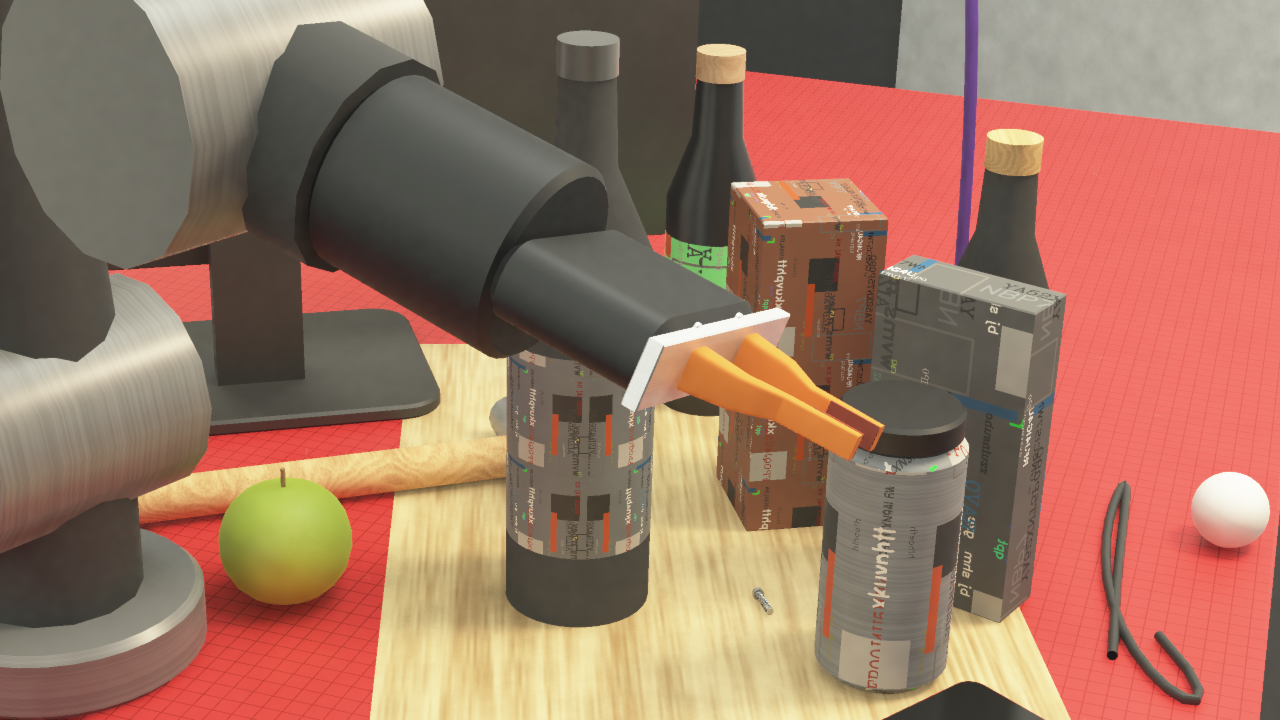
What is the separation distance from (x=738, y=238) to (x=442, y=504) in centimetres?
23.0

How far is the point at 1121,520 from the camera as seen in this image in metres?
1.171

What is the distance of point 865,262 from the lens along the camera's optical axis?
1103 mm

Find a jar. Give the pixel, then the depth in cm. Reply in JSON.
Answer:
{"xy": [893, 541], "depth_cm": 96.3}

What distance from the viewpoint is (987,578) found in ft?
3.490

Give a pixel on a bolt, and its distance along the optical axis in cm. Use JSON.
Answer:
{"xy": [762, 600], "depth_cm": 107.4}

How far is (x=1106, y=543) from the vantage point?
1144mm

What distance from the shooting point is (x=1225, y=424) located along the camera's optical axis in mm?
1312

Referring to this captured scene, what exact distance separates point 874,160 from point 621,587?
2.773 feet

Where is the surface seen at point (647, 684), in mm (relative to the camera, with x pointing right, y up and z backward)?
(4, -160, -1004)

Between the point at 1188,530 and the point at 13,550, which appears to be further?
the point at 1188,530

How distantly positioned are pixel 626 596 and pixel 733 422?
0.154m

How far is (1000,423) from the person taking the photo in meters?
1.030

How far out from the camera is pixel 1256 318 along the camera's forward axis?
4.875 feet

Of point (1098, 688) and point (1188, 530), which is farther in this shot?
point (1188, 530)

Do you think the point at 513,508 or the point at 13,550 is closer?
the point at 13,550

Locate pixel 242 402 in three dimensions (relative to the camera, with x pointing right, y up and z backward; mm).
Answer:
(-249, -27, -1272)

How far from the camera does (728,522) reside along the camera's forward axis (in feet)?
3.821

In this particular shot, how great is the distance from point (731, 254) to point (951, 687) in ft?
0.948
